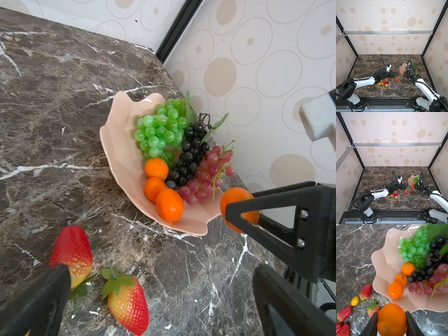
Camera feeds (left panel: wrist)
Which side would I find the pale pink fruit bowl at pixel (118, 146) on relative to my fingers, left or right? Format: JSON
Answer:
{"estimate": "left"}
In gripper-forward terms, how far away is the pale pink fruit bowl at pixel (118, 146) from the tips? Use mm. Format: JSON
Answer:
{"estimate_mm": 222}
